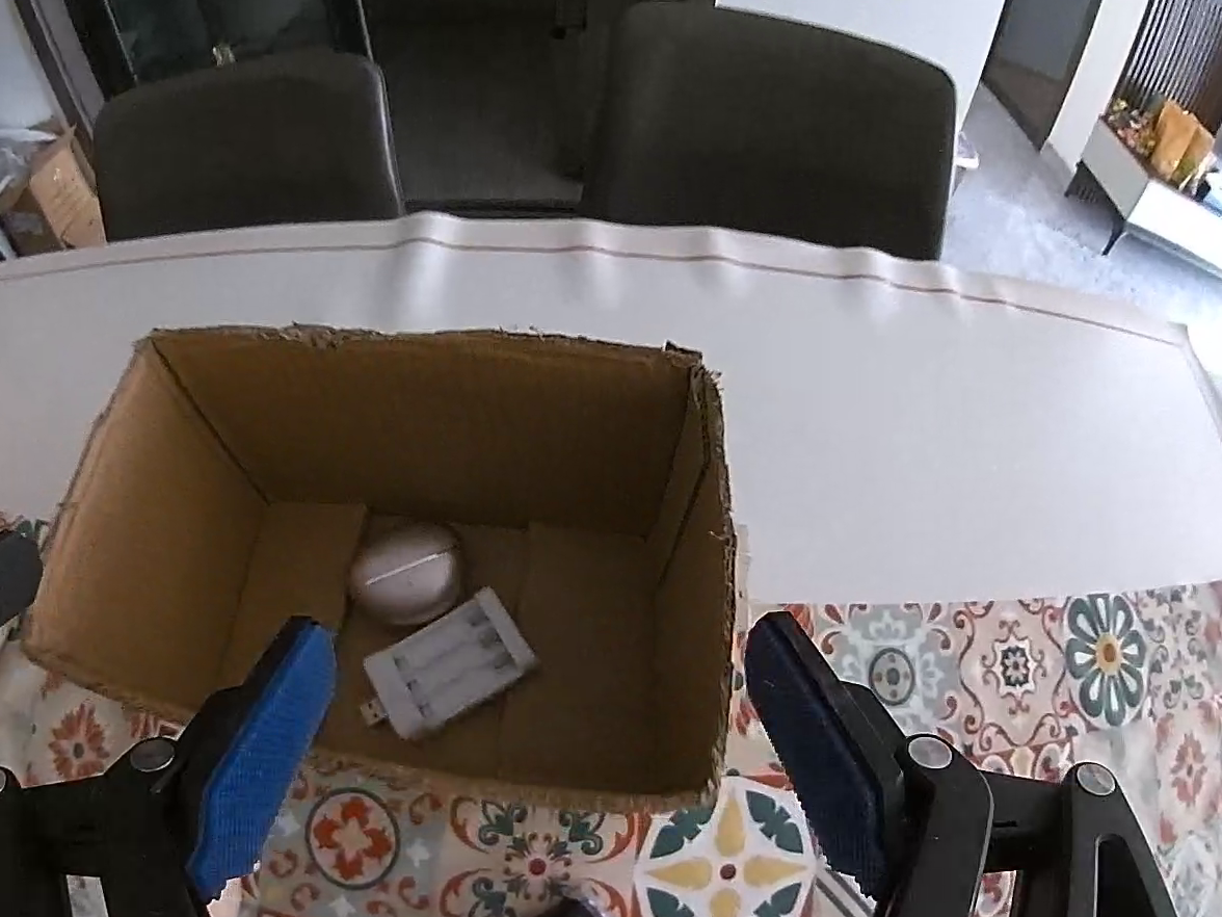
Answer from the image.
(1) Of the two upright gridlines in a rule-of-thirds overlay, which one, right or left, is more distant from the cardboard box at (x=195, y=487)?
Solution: right
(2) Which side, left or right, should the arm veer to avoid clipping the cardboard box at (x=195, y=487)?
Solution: right
